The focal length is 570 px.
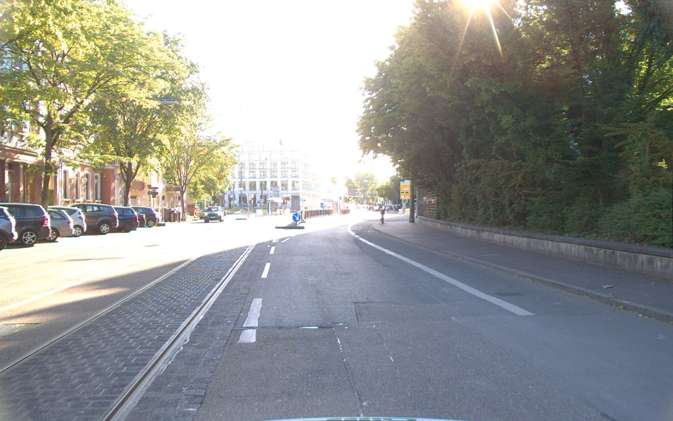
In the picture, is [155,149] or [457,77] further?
[155,149]

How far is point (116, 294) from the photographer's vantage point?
10.2 m

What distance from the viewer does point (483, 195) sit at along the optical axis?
84.2 ft

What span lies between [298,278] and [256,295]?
8.26 feet

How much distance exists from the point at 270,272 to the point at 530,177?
35.3 ft

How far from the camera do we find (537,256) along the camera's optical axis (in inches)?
642

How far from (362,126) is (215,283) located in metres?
22.8

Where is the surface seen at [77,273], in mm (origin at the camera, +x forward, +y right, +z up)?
(13814, -6457, -1537)

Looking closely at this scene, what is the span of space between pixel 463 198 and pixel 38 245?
21.1m

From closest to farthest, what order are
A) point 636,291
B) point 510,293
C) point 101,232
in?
1. point 636,291
2. point 510,293
3. point 101,232

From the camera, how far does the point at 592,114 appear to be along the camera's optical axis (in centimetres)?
1577

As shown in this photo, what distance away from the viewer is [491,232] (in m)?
22.7

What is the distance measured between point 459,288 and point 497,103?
714cm

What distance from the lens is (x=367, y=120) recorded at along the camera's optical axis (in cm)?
3349

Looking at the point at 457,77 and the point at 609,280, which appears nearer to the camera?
the point at 609,280

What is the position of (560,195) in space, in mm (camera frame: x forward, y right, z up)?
(18894, 7292, 362)

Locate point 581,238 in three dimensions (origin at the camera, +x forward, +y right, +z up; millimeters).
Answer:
(15145, 6413, -786)

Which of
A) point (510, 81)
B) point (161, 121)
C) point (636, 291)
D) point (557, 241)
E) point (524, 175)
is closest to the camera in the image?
point (636, 291)

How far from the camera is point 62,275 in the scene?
13.3 m

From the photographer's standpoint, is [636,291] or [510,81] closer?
[636,291]

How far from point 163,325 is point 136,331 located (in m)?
0.52

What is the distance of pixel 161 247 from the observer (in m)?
22.3

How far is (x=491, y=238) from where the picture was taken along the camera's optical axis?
22.7 metres
